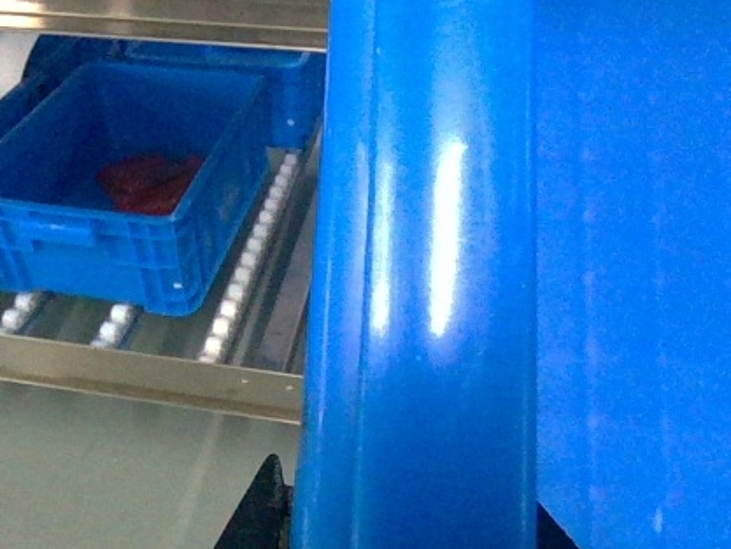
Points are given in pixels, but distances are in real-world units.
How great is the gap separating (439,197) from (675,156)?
0.195 m

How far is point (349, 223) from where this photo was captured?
0.070 m

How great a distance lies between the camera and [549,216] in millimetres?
232

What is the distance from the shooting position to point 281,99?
1.156 meters

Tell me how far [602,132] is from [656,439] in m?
0.100

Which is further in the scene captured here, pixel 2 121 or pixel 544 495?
pixel 2 121

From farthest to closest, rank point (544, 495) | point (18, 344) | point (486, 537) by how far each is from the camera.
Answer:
point (18, 344) > point (544, 495) > point (486, 537)

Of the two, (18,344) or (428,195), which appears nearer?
(428,195)

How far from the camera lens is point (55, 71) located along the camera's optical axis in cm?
115.8

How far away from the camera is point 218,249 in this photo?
0.972 m

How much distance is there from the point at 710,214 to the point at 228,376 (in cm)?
68.1

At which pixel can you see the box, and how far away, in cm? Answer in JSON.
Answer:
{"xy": [425, 318], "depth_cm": 6.7}

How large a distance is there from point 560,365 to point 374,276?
162 mm

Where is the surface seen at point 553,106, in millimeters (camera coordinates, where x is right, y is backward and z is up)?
(61, -239, 55)

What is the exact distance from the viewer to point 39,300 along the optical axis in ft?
3.077

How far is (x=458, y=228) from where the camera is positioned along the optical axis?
0.225ft

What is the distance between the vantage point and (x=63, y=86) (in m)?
1.076

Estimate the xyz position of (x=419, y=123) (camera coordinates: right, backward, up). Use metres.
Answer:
(0.005, -0.071, 0.015)
